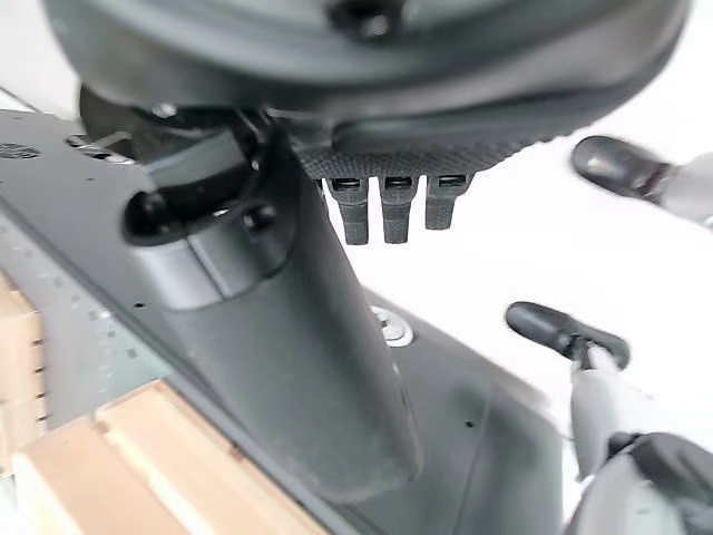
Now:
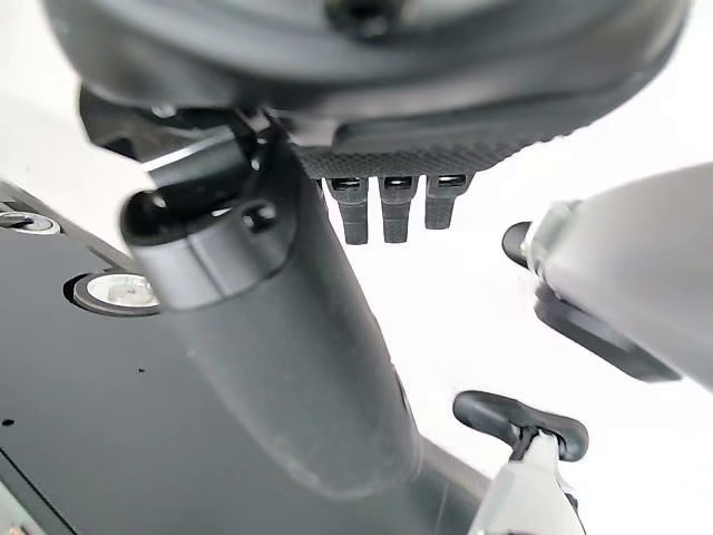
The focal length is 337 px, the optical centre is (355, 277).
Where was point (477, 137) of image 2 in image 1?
on the gripper
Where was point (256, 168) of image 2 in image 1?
on the gripper
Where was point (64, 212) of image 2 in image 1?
hidden
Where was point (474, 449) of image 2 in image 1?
[518, 351]
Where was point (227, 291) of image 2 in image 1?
on the gripper
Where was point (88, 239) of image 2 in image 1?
hidden
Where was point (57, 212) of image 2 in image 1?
hidden
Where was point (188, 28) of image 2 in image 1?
on the gripper
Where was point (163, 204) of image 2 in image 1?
on the gripper
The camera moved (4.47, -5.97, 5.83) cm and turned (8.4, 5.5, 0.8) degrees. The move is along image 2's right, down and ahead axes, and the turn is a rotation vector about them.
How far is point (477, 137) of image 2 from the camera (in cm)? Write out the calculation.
Same point in image 1: it moves with the camera, so can't triangulate
Depth by eye ≈ 6.5 cm
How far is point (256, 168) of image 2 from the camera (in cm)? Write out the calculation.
Same point in image 1: it moves with the camera, so can't triangulate
Depth by eye ≈ 5.7 cm
